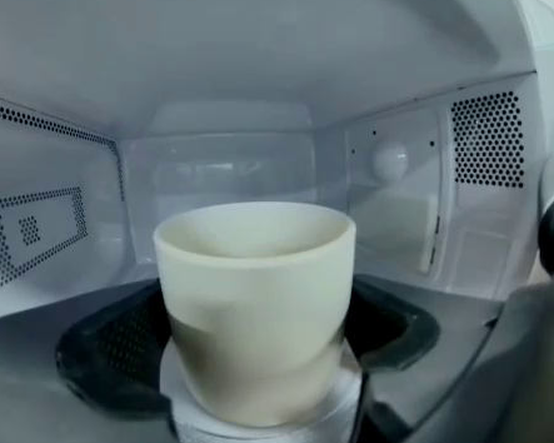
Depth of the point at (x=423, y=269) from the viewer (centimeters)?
approximately 14.6 centimeters

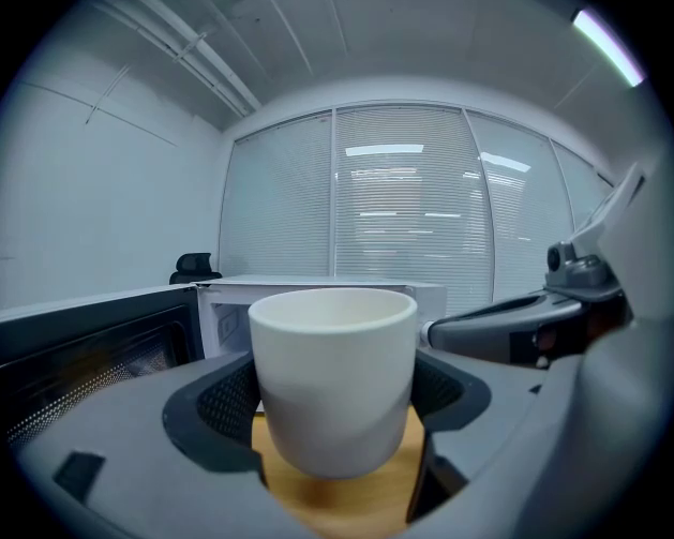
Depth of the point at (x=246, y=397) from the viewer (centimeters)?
approximately 7.2 centimeters

